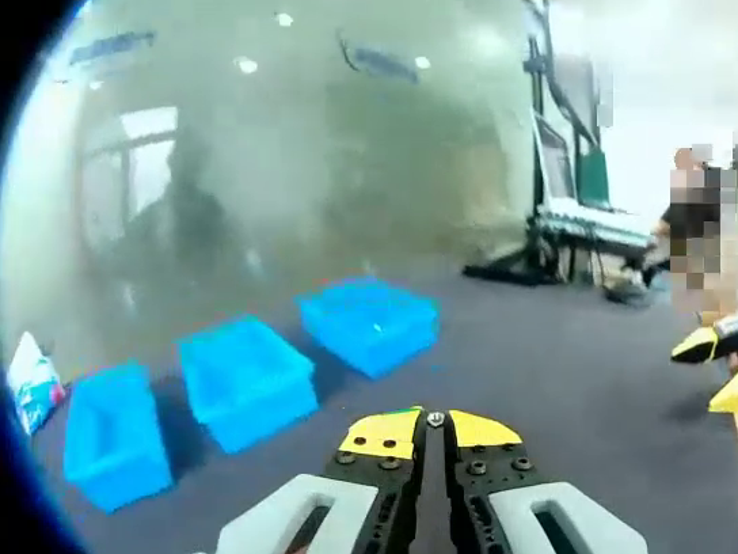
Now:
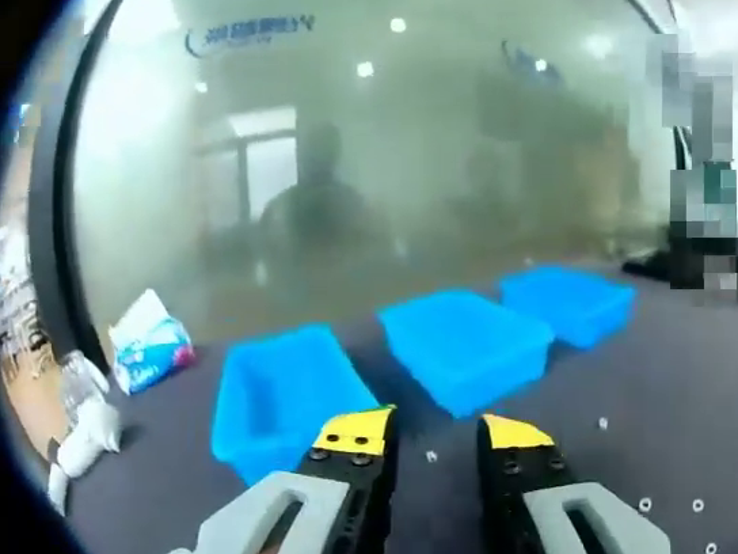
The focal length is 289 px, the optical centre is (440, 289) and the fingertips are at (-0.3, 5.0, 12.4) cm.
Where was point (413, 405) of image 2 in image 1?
[199, 439]
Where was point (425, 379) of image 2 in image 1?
[207, 415]
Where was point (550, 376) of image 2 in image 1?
[325, 409]
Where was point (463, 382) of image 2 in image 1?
[232, 420]
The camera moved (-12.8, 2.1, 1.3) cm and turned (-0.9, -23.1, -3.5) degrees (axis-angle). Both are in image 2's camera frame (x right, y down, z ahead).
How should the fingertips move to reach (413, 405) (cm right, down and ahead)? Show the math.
In image 1: (199, 439)
Lens distortion: too large to triangulate
Depth by eye ≈ 24.5 cm
Right of the camera ≈ -2.5 cm
Down from the camera ≈ 10.5 cm
Offset = (right, down, depth) - fingertips = (-2.5, 10.5, 24.5) - (-0.3, 5.0, 12.4) = (-2.2, 5.5, 12.1) cm
Is that point where the fingertips would close? no
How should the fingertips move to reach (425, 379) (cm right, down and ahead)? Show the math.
In image 1: (207, 415)
Lens distortion: too large to triangulate
Depth by eye ≈ 25.6 cm
Right of the camera ≈ -1.4 cm
Down from the camera ≈ 8.3 cm
Offset = (right, down, depth) - fingertips = (-1.4, 8.3, 25.6) - (-0.3, 5.0, 12.4) = (-1.1, 3.3, 13.2) cm
Is that point where the fingertips would close? no
